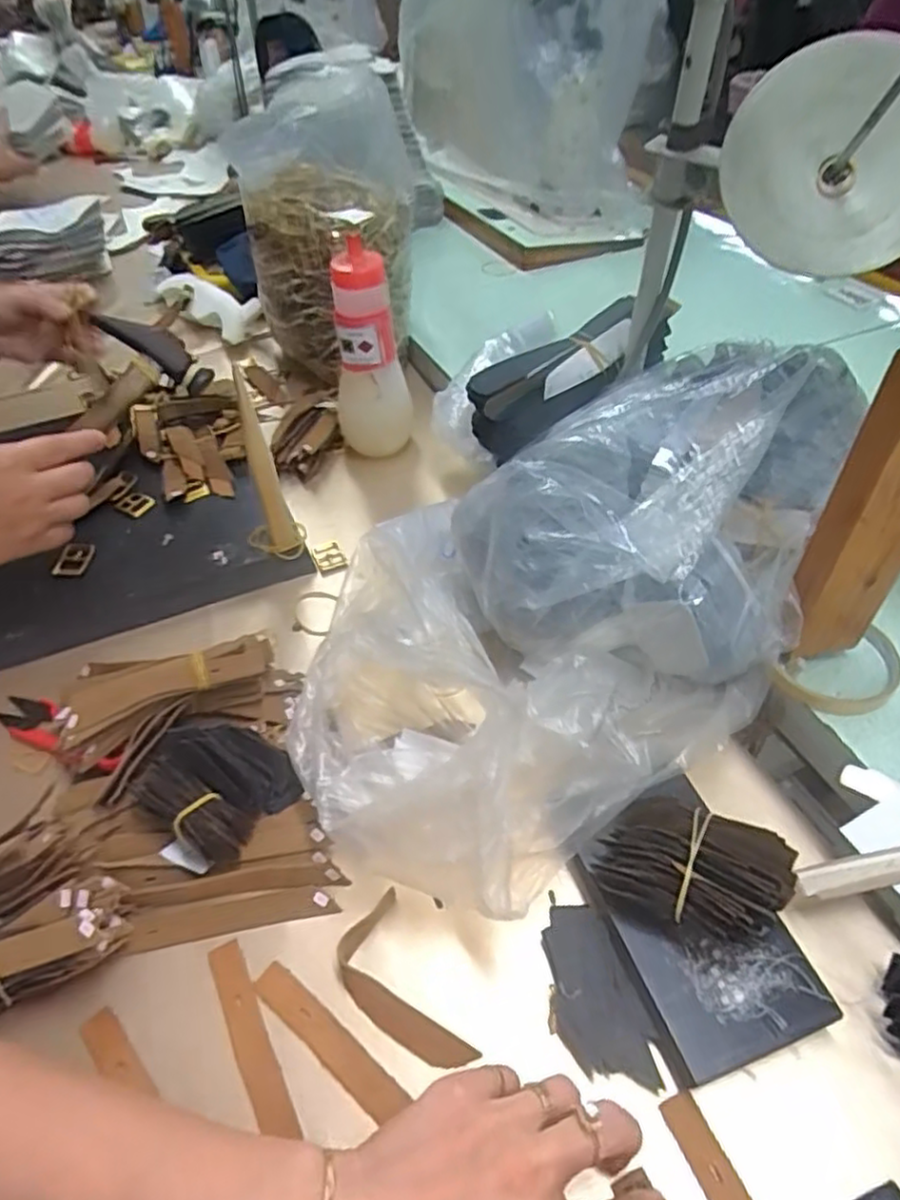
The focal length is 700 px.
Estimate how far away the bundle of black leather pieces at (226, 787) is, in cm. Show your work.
Edge pixels: (178, 853), (284, 750)
True span ≈ 8.8 cm
Apparent span = √((284 − 178)² + (853 − 750)²) = 148 px
Distance = focal length × true span ÷ apparent span = 700 × 8.8 ÷ 148 = 41.6 cm
